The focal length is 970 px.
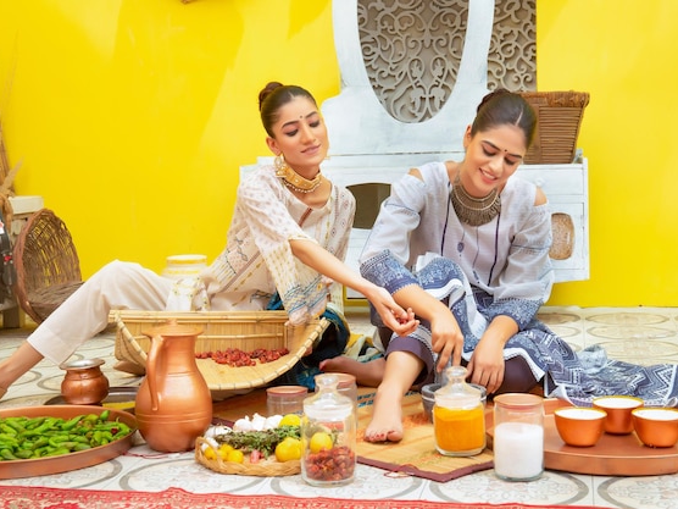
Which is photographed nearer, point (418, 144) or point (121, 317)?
point (121, 317)

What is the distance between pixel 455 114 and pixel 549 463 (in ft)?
7.72

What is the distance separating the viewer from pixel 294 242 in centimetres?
257

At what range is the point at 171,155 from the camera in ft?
15.3

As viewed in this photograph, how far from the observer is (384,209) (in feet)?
8.94

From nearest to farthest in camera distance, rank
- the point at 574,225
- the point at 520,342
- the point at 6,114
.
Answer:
the point at 520,342 → the point at 574,225 → the point at 6,114

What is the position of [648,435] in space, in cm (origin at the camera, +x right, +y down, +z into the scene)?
(65, 38, 206)

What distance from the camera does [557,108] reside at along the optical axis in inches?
153

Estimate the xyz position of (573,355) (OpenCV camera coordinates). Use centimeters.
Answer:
(66, 28, 272)

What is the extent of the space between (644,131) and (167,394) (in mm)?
2810

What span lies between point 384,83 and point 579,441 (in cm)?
261

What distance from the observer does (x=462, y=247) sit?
109 inches

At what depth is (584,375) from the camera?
258 centimetres

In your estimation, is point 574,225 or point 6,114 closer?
point 574,225

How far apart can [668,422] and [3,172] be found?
11.6 ft

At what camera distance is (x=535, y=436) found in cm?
193

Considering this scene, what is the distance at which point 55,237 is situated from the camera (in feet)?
14.1

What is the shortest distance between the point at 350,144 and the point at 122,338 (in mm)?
1914

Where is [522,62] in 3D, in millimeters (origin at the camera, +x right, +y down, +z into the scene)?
(825, -861, 4360)

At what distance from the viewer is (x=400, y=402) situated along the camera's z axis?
235 centimetres

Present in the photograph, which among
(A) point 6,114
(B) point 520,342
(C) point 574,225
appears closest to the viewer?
(B) point 520,342

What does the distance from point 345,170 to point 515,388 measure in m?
1.82
